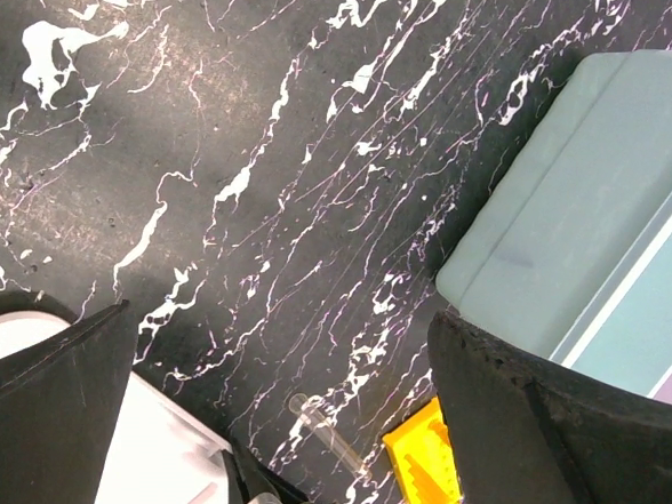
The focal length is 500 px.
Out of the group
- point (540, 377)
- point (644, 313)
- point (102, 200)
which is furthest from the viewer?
point (644, 313)

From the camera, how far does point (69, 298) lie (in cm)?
28.0

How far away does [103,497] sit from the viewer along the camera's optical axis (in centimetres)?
35.9

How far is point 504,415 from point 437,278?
1.207ft

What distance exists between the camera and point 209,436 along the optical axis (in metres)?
0.392

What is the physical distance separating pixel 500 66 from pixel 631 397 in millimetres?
360

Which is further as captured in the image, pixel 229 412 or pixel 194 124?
pixel 229 412

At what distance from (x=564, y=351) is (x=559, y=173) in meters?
0.148

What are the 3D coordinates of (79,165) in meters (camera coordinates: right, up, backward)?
(-0.138, 0.047, -0.252)

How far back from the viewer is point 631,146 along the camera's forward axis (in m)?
0.378

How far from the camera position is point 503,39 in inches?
15.15

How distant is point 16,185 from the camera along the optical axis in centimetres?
23.8

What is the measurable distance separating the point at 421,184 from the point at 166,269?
8.30 inches

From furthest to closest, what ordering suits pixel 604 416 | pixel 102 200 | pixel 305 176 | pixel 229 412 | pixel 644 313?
pixel 644 313 → pixel 229 412 → pixel 305 176 → pixel 102 200 → pixel 604 416

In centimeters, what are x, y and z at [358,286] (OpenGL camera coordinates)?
(1.7, -2.9, -41.7)

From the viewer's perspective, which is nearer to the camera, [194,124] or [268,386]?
[194,124]

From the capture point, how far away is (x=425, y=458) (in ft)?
1.825

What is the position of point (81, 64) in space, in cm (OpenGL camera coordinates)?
(-12.6, 9.3, -23.3)

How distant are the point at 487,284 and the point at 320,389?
17.2 cm

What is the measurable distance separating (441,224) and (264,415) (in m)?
0.226

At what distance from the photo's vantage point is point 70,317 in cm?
28.5

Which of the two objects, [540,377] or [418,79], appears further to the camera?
[418,79]

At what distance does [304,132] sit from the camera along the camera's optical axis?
0.323m
